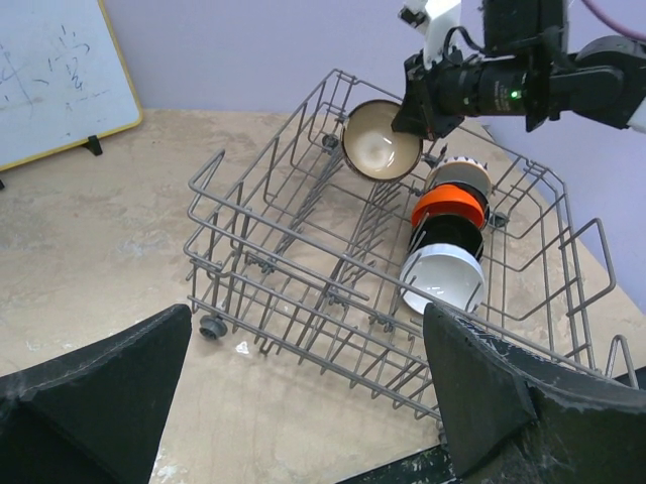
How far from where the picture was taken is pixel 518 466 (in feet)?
0.248

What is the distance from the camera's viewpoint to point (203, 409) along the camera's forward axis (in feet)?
1.461

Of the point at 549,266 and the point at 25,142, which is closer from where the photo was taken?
the point at 25,142

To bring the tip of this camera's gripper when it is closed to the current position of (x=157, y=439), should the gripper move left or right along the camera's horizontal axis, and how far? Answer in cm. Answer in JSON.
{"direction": "left", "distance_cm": 4.4}

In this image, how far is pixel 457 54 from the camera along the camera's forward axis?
44.2 cm

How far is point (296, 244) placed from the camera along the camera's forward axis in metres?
0.629

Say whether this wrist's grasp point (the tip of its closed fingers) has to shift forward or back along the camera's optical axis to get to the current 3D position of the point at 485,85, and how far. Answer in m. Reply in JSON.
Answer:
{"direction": "forward", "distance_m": 0.249}

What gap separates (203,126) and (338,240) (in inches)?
14.01

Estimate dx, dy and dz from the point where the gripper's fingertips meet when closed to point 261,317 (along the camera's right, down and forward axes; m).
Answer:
(-0.077, 0.068, 0.360)

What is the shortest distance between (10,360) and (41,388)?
0.469 m

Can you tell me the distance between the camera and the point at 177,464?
0.406 metres

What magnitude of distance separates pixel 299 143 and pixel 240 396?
51.9cm

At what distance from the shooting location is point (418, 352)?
22.10 inches

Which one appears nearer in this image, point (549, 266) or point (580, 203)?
point (549, 266)

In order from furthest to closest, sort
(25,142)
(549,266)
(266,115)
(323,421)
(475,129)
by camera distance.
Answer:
1. (475,129)
2. (266,115)
3. (549,266)
4. (25,142)
5. (323,421)

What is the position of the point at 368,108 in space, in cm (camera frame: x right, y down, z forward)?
(5.4, -18.3, 52.2)

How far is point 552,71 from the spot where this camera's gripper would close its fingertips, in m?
0.355

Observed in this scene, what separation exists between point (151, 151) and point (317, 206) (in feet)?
0.997

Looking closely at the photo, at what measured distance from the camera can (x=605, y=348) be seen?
675 mm

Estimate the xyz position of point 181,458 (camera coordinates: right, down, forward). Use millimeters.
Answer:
(-155, 225, 410)

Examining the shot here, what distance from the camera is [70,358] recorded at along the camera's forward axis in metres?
0.091

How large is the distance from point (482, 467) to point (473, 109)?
1.326 ft

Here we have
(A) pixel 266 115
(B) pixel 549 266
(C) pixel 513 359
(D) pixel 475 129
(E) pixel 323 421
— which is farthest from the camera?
(D) pixel 475 129

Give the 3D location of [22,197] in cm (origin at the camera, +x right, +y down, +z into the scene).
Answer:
(-43.7, -6.9, 55.6)

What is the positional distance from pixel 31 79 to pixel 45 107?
3.9 centimetres

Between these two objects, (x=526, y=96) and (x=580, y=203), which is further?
(x=580, y=203)

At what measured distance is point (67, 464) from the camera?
0.078 m
